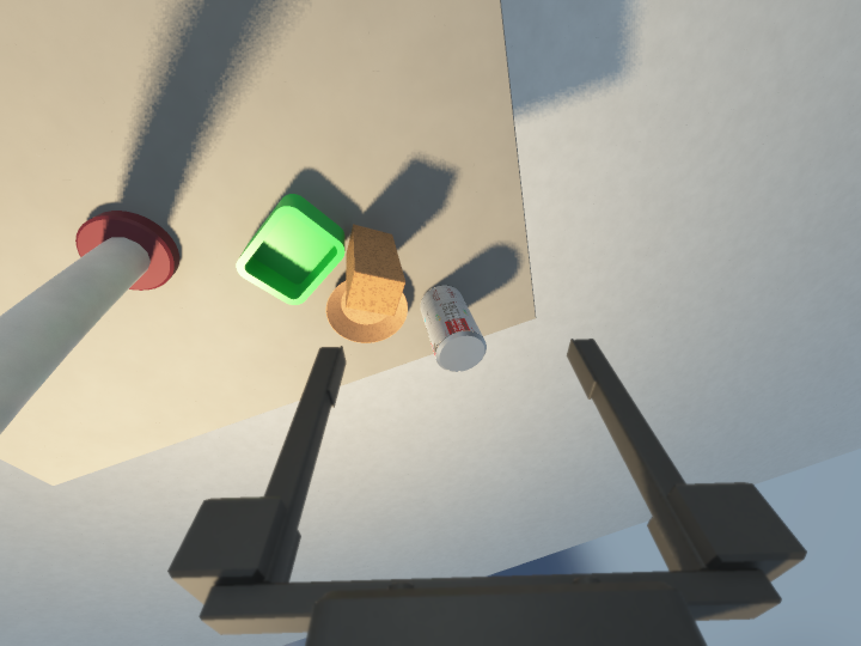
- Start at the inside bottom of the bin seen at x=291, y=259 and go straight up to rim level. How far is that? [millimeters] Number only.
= 39
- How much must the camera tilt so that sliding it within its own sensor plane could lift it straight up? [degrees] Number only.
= 53
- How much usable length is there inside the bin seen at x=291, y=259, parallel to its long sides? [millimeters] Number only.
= 89
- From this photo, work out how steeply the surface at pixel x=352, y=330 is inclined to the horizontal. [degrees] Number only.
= 47
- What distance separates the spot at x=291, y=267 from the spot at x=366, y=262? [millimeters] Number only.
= 144
